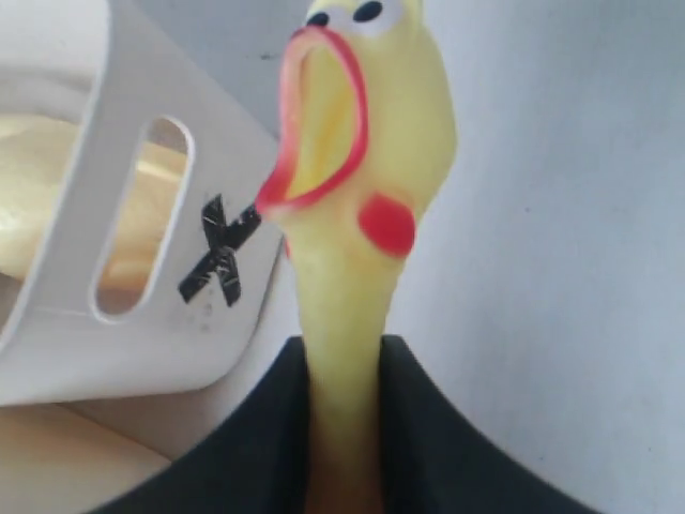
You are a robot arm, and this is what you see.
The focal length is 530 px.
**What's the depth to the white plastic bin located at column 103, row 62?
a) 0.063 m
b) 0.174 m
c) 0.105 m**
b

